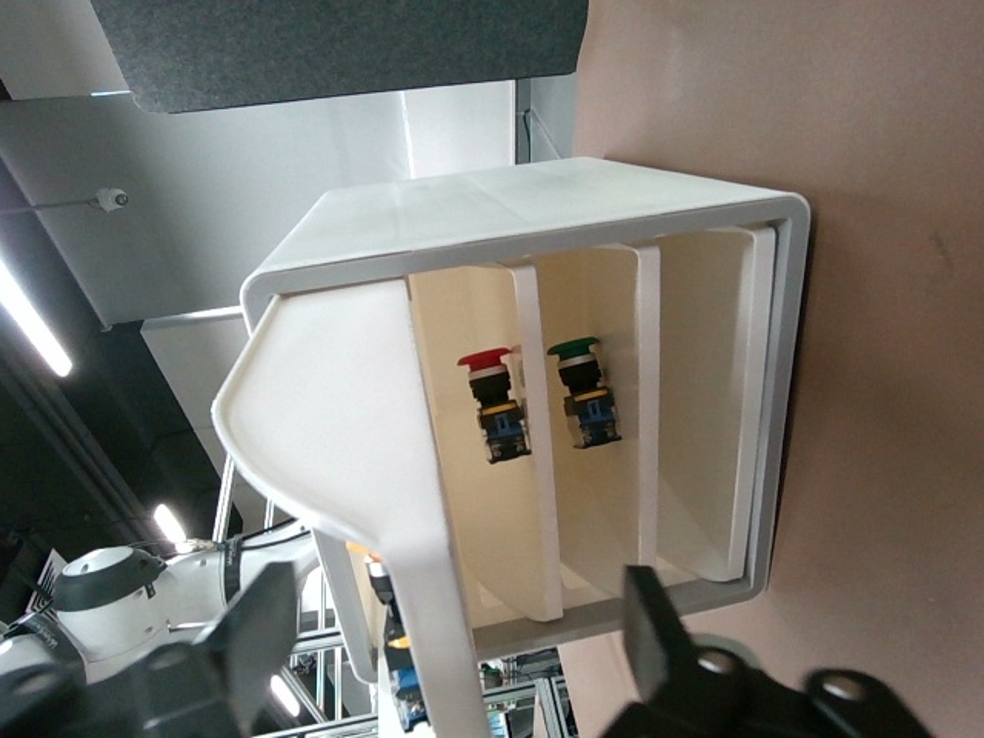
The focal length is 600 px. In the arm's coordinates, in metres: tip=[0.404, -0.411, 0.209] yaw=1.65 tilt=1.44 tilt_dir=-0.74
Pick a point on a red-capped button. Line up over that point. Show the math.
Red-capped button: pixel (492, 403)
Where the gripper would land: (459, 600)
Offset right in the picture ≈ -0.194 m, ignoring height (the point only appears right of the landing spot because of the viewpoint)
Offset up in the picture ≈ -0.155 m, ignoring height (the point only appears above the landing spot because of the viewpoint)
Picture right, in the arm's axes = (cos(yaw), sin(yaw)) = (cos(1.65), sin(1.65)) = (-0.079, 0.997)
Picture up, in the arm's axes = (-sin(yaw), cos(yaw)) = (-0.997, -0.079)
Move = offset right * picture right + offset up * picture up = -0.194 * (-0.079, 0.997) + (-0.155) * (-0.997, -0.079) = (0.170, -0.181) m
Goal = tip + move = (0.404, -0.411) + (0.170, -0.181) = (0.574, -0.592) m
Length of the move = sqrt(0.170^2 + (-0.181)^2) = 0.248 m
Lined up before the move (within 0.02 m)? 0.248 >= 0.02, so no
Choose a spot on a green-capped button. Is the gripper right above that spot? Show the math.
Green-capped button: pixel (585, 394)
Where the gripper would land: (459, 600)
Offset right in the picture ≈ -0.193 m, ignoring height (the point only appears right of the landing spot because of the viewpoint)
Offset up in the picture ≈ -0.160 m, ignoring height (the point only appears above the landing spot because of the viewpoint)
Picture right, in the arm's axes = (cos(yaw), sin(yaw)) = (cos(1.65), sin(1.65)) = (-0.079, 0.997)
Picture up, in the arm's axes = (-sin(yaw), cos(yaw)) = (-0.997, -0.079)
Move = offset right * picture right + offset up * picture up = -0.193 * (-0.079, 0.997) + (-0.160) * (-0.997, -0.079) = (0.175, -0.180) m
Goal = tip + move = (0.404, -0.411) + (0.175, -0.180) = (0.579, -0.591) m
Length of the move = sqrt(0.175^2 + (-0.180)^2) = 0.251 m
Lined up (within 0.02 m)? 0.251 >= 0.02, so no
